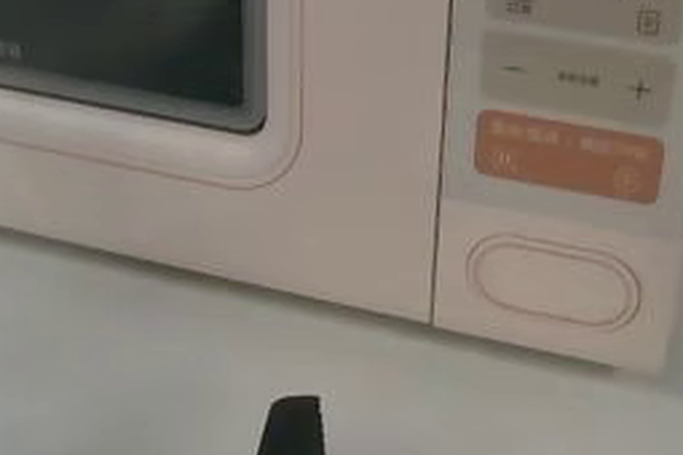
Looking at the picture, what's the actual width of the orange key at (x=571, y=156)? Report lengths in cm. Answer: 2.1 centimeters
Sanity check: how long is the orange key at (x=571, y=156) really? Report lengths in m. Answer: 0.058 meters
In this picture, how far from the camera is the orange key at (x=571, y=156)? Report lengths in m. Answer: 0.327 meters
